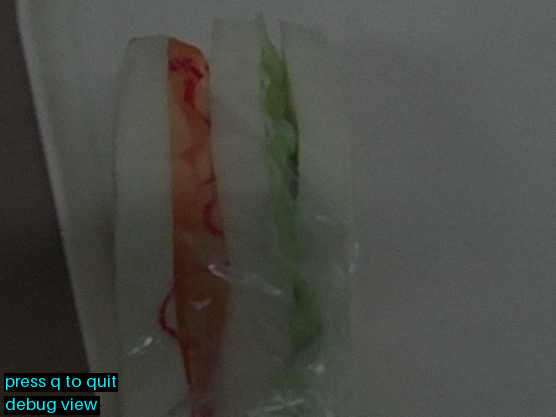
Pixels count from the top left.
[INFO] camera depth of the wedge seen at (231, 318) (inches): 5
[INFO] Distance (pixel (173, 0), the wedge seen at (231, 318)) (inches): 5
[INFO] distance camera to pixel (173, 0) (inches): 9
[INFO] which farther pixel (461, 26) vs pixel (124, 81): pixel (461, 26)
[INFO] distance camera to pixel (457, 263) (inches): 9
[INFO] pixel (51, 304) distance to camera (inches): 10
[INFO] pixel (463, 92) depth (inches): 9
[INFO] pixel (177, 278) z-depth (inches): 5
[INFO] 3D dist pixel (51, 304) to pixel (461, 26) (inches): 6
